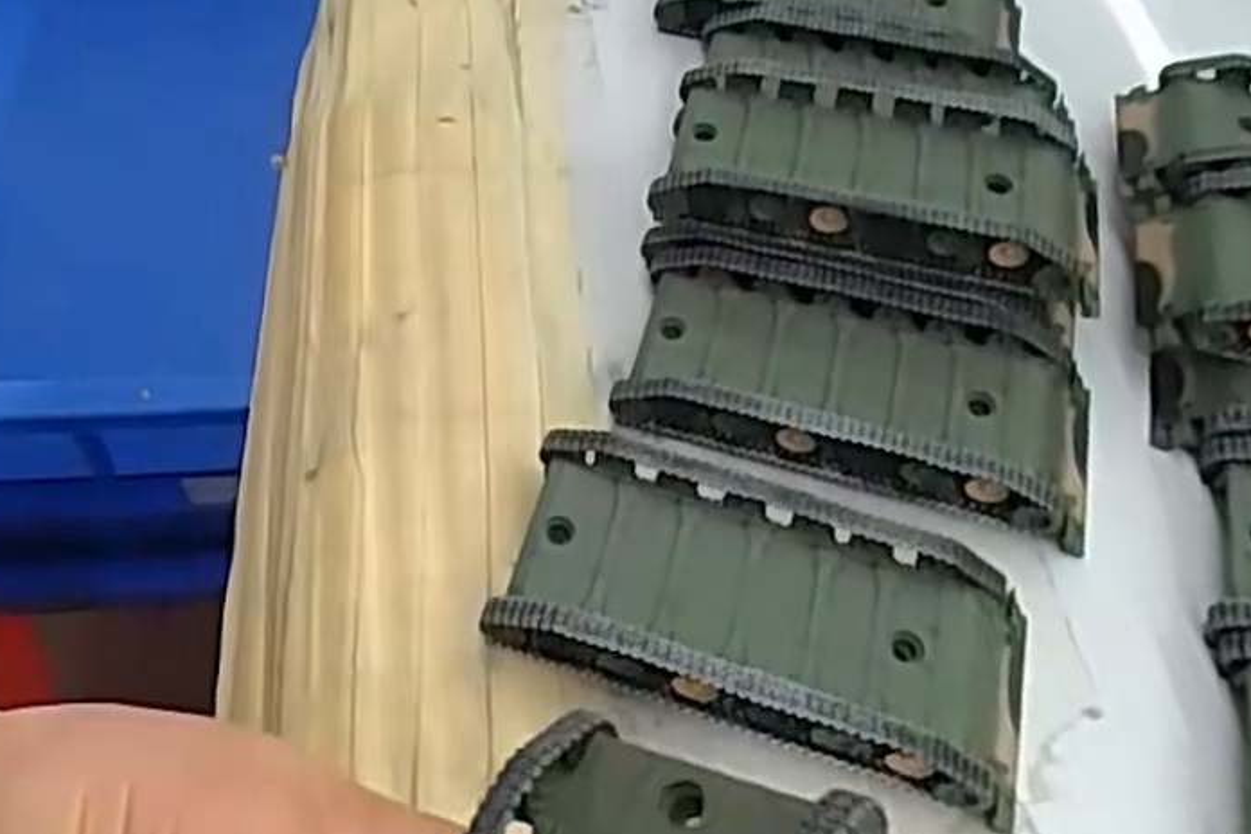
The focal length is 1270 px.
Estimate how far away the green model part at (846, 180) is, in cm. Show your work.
Edges: (674, 138), (1094, 232)
Real span ≈ 10.0 cm
Apparent span = √((1094 − 674)² + (232 − 138)²) = 430 px
Depth = focal length × real span ÷ apparent span = 1270 × 10.0 ÷ 430 = 29.5 cm
